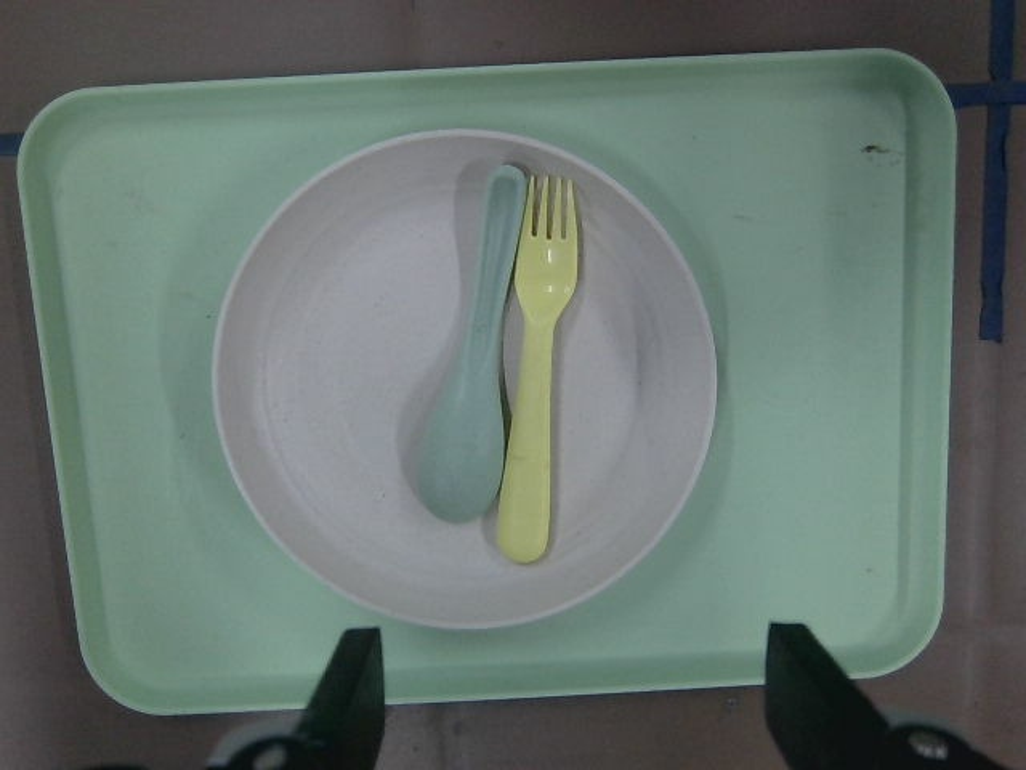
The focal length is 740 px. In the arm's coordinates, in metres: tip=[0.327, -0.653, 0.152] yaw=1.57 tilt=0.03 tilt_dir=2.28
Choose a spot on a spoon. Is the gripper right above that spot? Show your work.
Spoon: at (465, 433)
Going straight down, the gripper lands at: (540, 493)
Error right in the image ≈ -0.030 m
Error up in the image ≈ 0.027 m
Image right, in the arm's axes = (cos(yaw), sin(yaw)) = (cos(1.57), sin(1.57)) = (0.001, 1.000)
Image up, in the arm's axes = (-sin(yaw), cos(yaw)) = (-1.000, 0.001)
Move = error right × image right + error up × image up = -0.030 × (0.001, 1.000) + 0.027 × (-1.000, 0.001) = (-0.027, -0.030) m
Goal = tip + move = (0.327, -0.653) + (-0.027, -0.030) = (0.300, -0.683) m
Length of the move = √((-0.027)² + (-0.030)²) = 0.040 m
Lined up (within 0.02 m)? 0.040 ≥ 0.02, so no
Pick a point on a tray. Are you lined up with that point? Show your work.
Tray: at (795, 172)
Going straight down, the gripper lands at: (540, 493)
Error right in the image ≈ 0.111 m
Error up in the image ≈ 0.132 m
Image right, in the arm's axes = (cos(yaw), sin(yaw)) = (cos(1.57), sin(1.57)) = (0.001, 1.000)
Image up, in the arm's axes = (-sin(yaw), cos(yaw)) = (-1.000, 0.001)
Move = error right × image right + error up × image up = 0.111 × (0.001, 1.000) + 0.132 × (-1.000, 0.001) = (-0.132, 0.111) m
Goal = tip + move = (0.327, -0.653) + (-0.132, 0.111) = (0.195, -0.542) m
Length of the move = √((-0.132)² + 0.111²) = 0.172 m
Lined up (within 0.02 m)? 0.172 ≥ 0.02, so no
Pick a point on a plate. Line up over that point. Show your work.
Plate: at (340, 324)
Going straight down, the gripper lands at: (540, 493)
Error right in the image ≈ -0.081 m
Error up in the image ≈ 0.073 m
Image right, in the arm's axes = (cos(yaw), sin(yaw)) = (cos(1.57), sin(1.57)) = (0.001, 1.000)
Image up, in the arm's axes = (-sin(yaw), cos(yaw)) = (-1.000, 0.001)
Move = error right × image right + error up × image up = -0.081 × (0.001, 1.000) + 0.073 × (-1.000, 0.001) = (-0.073, -0.081) m
Goal = tip + move = (0.327, -0.653) + (-0.073, -0.081) = (0.254, -0.734) m
Length of the move = √((-0.073)² + (-0.081)²) = 0.109 m
Lined up already (within 0.02 m)? 0.109 ≥ 0.02, so no
